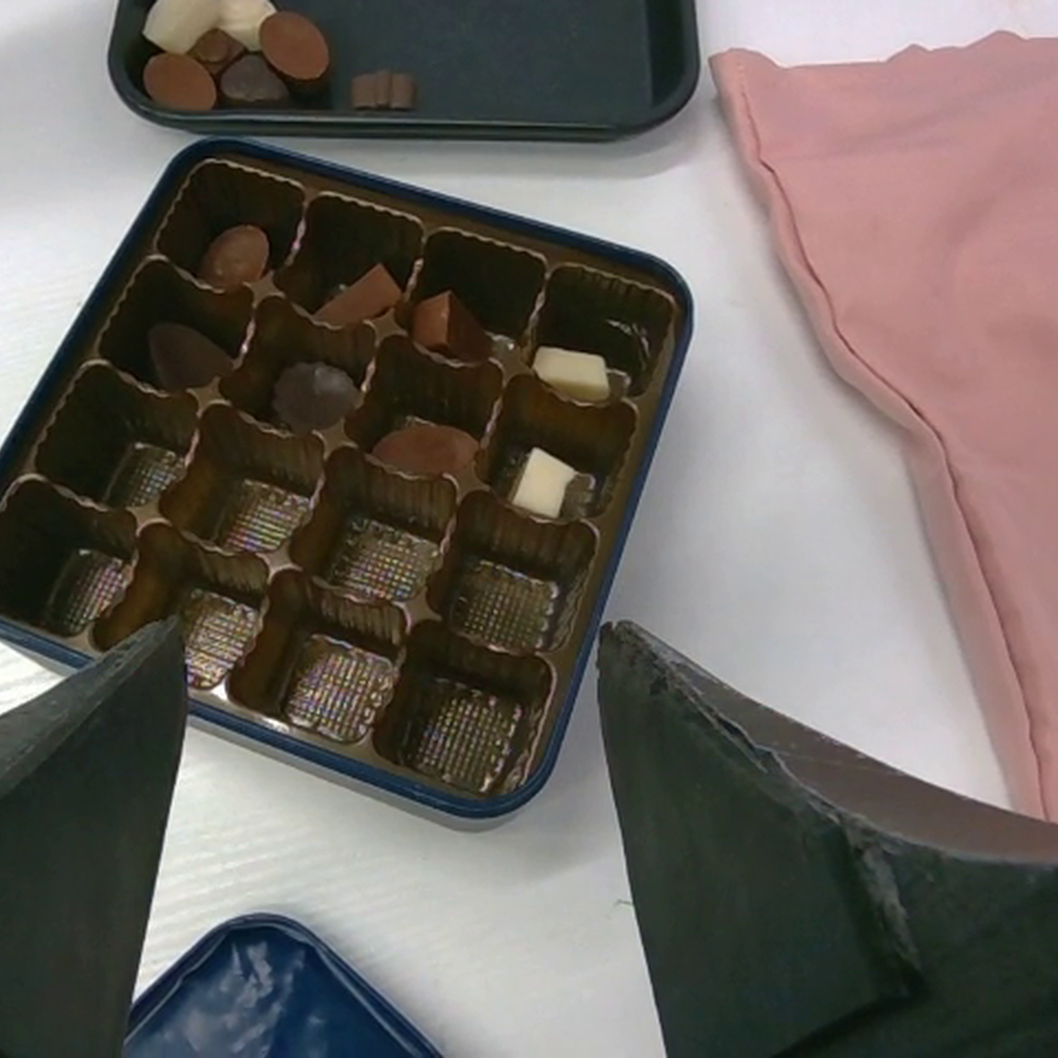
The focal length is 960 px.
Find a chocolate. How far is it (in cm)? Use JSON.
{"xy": [316, 391], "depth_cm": 32.9}
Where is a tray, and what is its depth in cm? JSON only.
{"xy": [386, 605], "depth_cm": 27.4}
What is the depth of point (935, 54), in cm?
40.2
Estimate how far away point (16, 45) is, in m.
0.423
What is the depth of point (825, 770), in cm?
8.7
